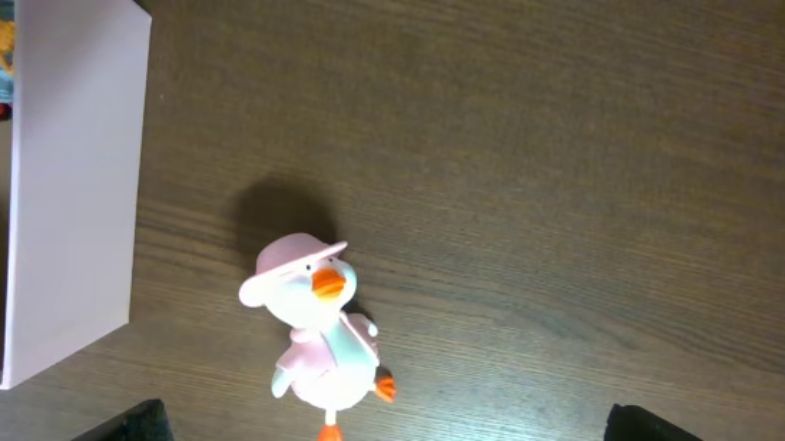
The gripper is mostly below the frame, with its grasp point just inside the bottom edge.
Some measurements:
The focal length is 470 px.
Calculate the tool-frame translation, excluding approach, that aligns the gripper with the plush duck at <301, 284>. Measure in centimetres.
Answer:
5.0 cm to the left; 4.6 cm down
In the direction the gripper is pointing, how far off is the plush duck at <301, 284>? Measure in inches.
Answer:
5.8 in
